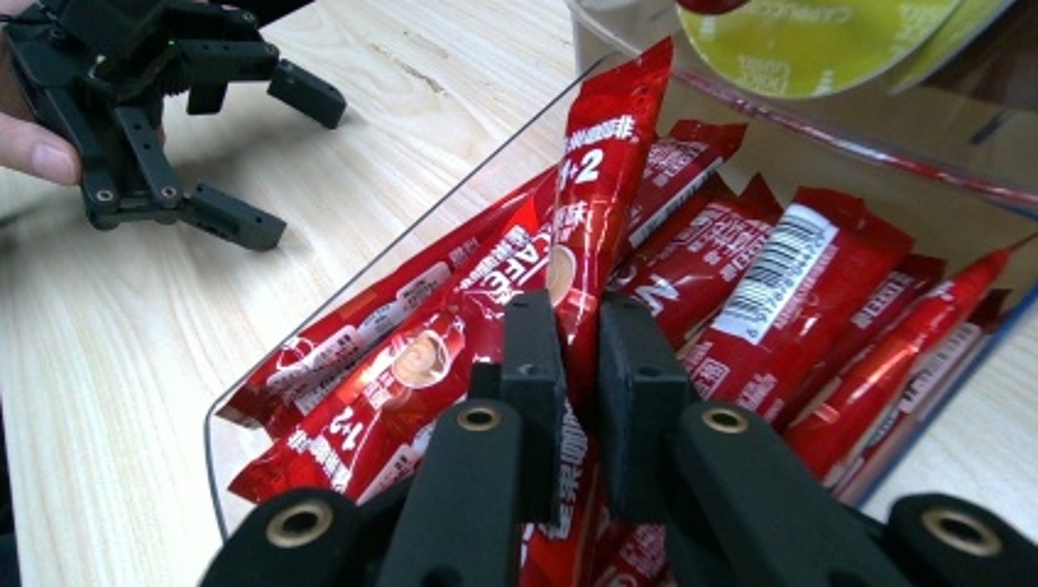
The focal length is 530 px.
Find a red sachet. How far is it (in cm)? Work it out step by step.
Location: (833, 250)
Edges: (747, 272), (835, 338)
Span in the image = √((835 - 747)² + (338 - 272)²) = 110 px
Physical span ≈ 2.2 cm
Distance = focal length × physical span / span in the image = 530 × 2.2 / 110 = 10.6 cm
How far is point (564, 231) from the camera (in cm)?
9.8
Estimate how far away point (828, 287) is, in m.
0.111
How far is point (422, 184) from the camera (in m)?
0.278
